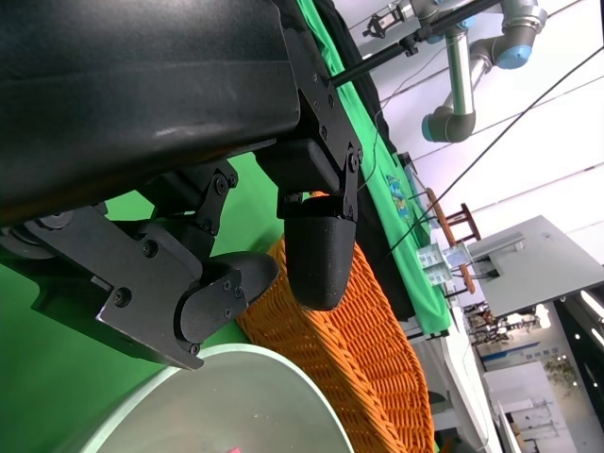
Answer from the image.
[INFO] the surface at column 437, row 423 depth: 42.3in
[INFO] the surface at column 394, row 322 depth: 18.2in
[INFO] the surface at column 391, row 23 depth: 48.0in
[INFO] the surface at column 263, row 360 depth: 7.4in
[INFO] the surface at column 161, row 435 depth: 8.0in
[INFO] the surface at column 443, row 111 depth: 53.9in
